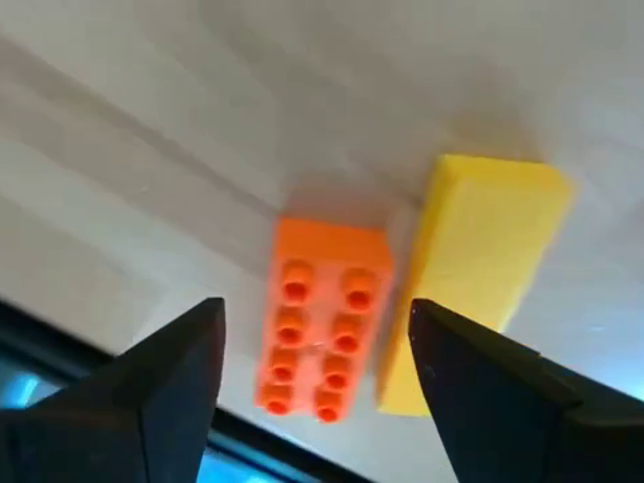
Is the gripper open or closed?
The gripper is open.
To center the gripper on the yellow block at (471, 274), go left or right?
right
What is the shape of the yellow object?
The yellow object is a rectangular block.
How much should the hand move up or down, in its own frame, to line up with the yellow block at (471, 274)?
up by 1.0 cm
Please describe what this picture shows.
The picture shows an orange studded toy brick and a smooth yellow block lying side by side on a pale surface, with two dark gripper fingers in the foreground.
